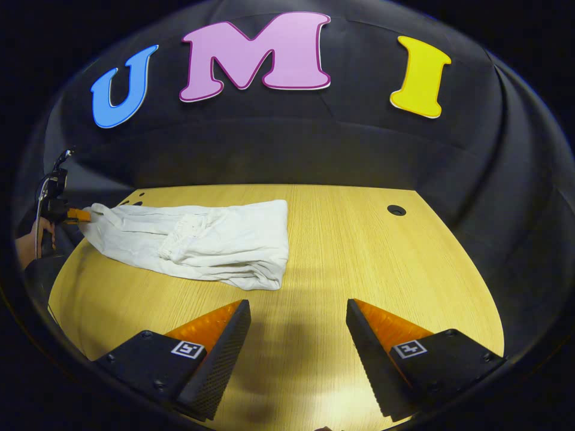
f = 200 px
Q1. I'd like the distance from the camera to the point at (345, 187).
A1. 0.583m

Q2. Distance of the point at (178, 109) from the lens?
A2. 0.377m

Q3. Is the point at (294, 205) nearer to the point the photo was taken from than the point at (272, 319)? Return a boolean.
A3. false

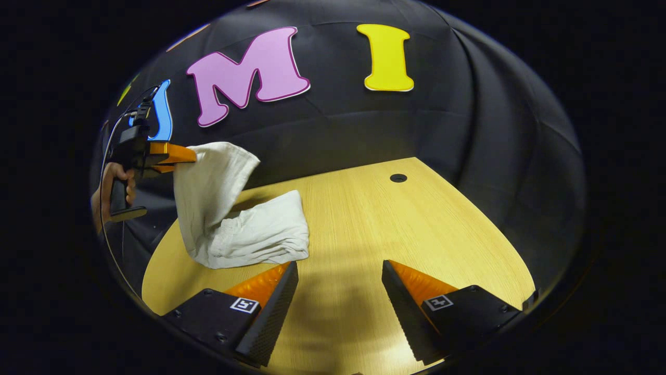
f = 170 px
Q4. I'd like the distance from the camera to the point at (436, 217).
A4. 0.313m

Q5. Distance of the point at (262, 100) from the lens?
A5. 0.376m

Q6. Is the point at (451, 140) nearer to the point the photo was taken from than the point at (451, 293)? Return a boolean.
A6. false

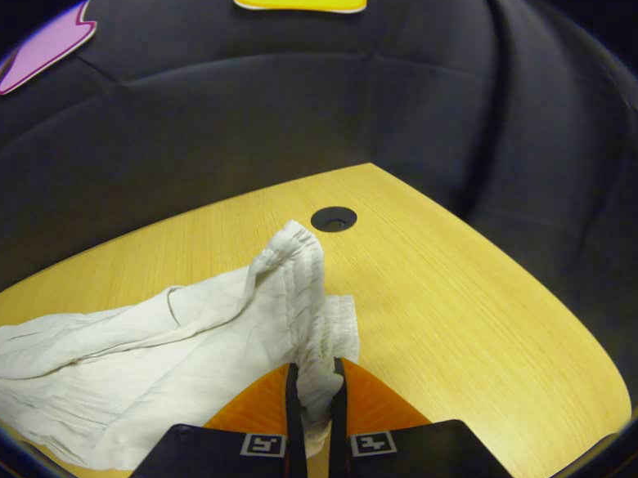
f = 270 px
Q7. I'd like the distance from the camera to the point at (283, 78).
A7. 0.252m

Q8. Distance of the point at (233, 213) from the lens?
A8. 0.348m

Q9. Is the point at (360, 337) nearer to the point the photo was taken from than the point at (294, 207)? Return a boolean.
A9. true

